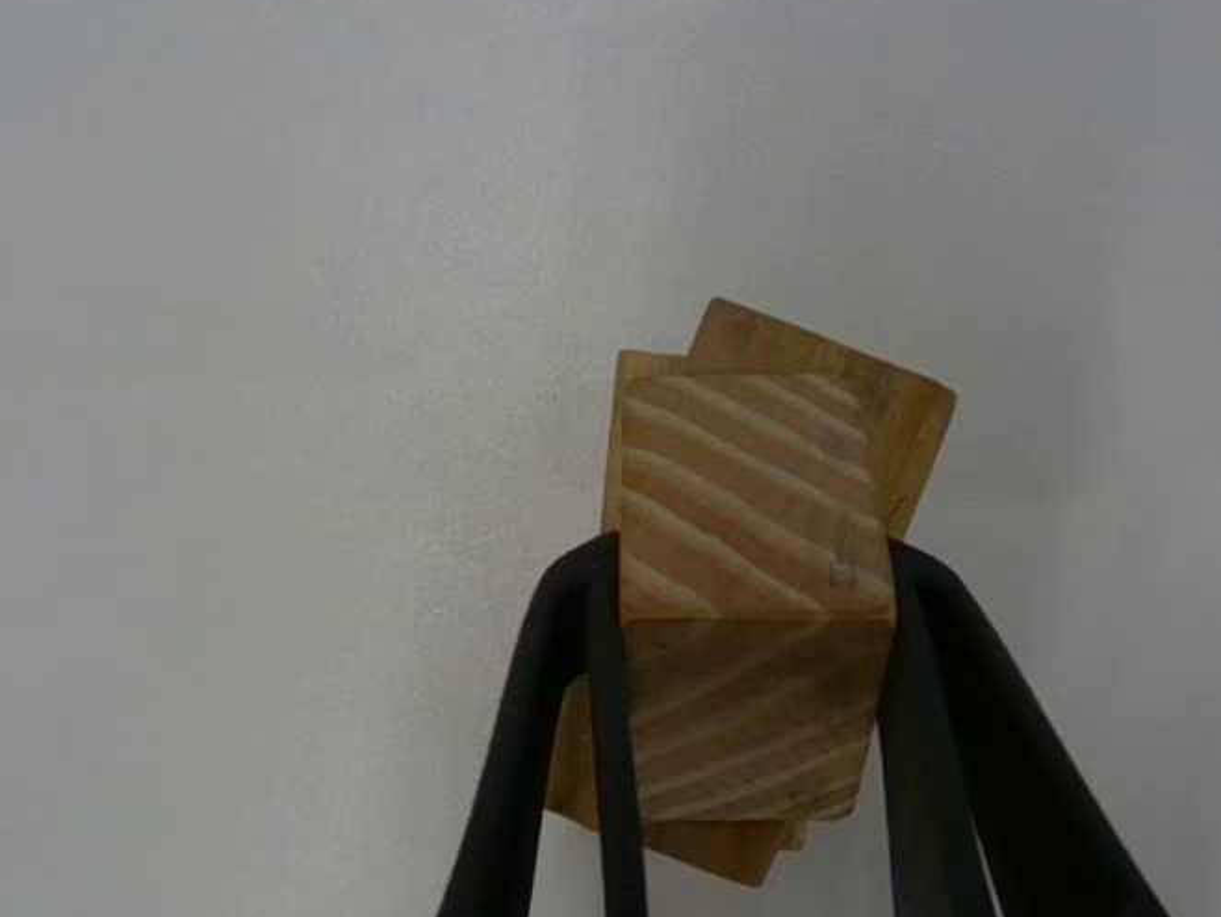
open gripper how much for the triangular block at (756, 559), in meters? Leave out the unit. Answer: 0.026
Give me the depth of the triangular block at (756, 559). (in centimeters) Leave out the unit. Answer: 11.6
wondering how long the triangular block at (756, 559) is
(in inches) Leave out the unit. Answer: 1.9
